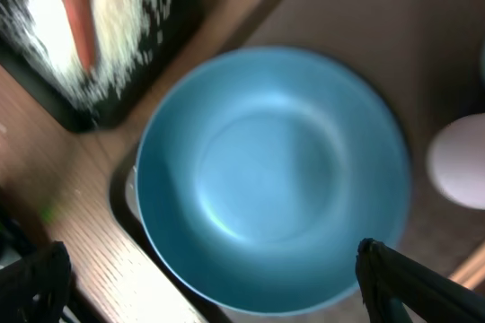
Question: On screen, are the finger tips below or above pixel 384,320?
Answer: The finger tips appear above pixel 384,320 in the camera image.

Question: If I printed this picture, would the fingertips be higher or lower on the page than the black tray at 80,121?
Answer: The fingertips are lower in the picture.

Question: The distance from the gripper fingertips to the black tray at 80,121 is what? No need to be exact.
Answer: Close to 10 inches.

